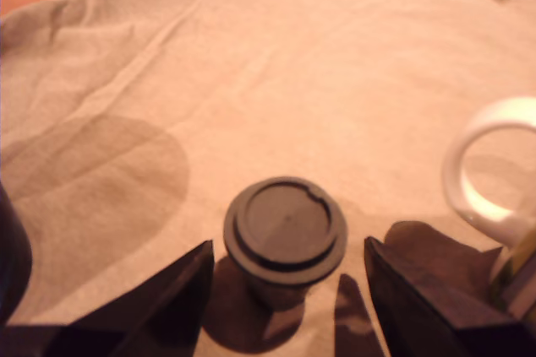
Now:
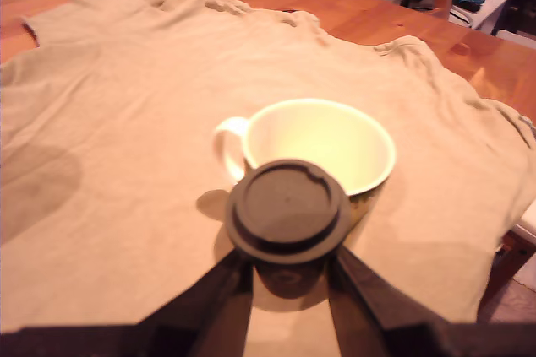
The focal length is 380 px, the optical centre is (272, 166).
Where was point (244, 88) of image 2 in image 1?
[406, 51]
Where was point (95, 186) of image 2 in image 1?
[211, 196]
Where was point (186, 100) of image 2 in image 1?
[325, 64]
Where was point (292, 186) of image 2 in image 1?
moved
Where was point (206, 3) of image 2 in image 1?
out of view
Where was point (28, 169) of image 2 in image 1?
[106, 156]
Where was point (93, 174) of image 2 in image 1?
[206, 173]
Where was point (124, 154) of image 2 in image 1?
[249, 143]
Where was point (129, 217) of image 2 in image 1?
hidden
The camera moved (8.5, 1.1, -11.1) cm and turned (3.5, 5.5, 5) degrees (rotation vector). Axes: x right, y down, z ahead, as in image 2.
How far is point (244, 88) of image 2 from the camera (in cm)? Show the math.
Match in image 1: (406, 51)
Lens distortion: small
With the camera's turn undone = (406, 51) rotated by (-3.5, -5.5, -5) degrees = (355, 69)
Disparity in x = 355 − 244 = 111 px
Pixels from centre = 355 − 272 = 83 px
Depth = (focal length × move right − pixels from centre × move ahead) ÷ disparity = (380 × 8.5 − 83 × (-11.1)) ÷ 111 = (3230 − (-921.3)) ÷ 111 = 4151.3 ÷ 111 = 37.4 cm
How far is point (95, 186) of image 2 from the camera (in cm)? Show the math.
Match in image 1: (211, 196)
Lens distortion: small
With the camera's turn undone = (211, 196) rotated by (-3.5, -5.5, -5) degrees = (176, 227)
Disparity in x = 176 − 95 = 81 px
Pixels from centre = 176 − 272 = -96 px
Depth = (focal length × move right − pixels from centre × move ahead) ÷ disparity = (380 × 8.5 − (-96) × (-11.1)) ÷ 81 = (3230 − 1065.6) ÷ 81 = 2164.4 ÷ 81 = 26.7 cm
